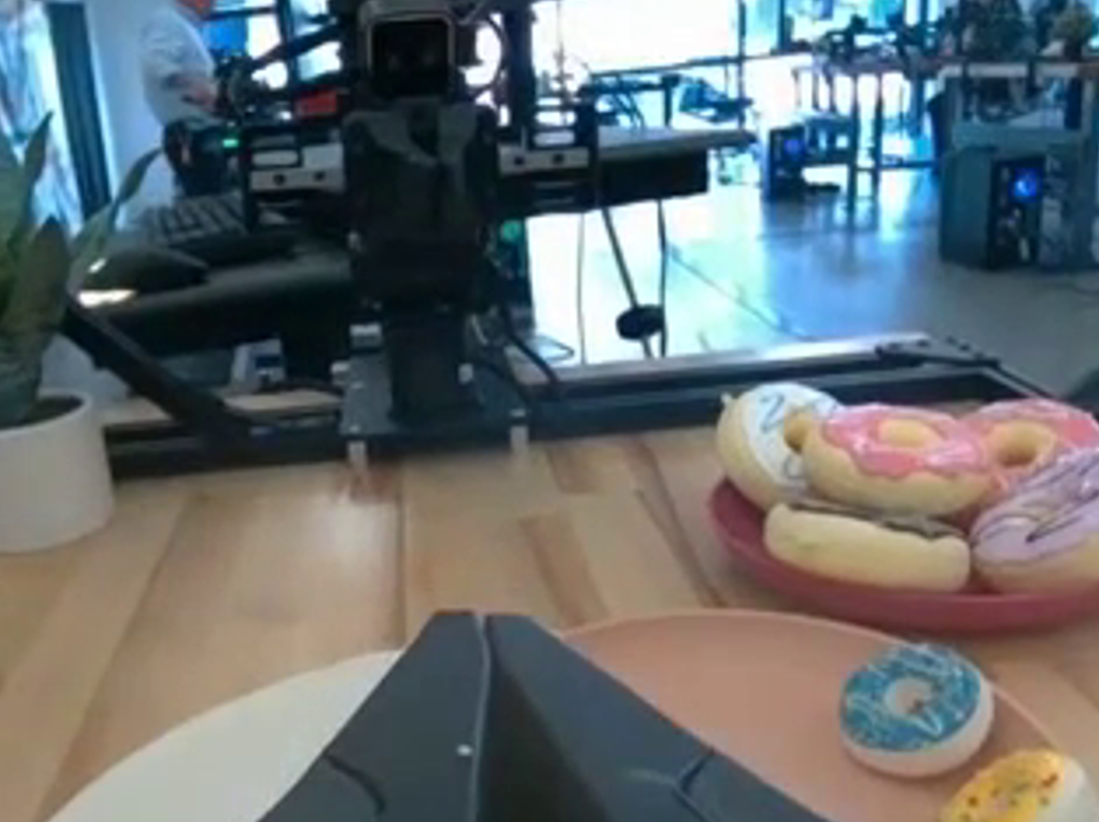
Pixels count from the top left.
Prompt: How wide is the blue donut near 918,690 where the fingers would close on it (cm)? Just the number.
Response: 4.3

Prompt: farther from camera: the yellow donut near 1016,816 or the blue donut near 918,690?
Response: blue donut

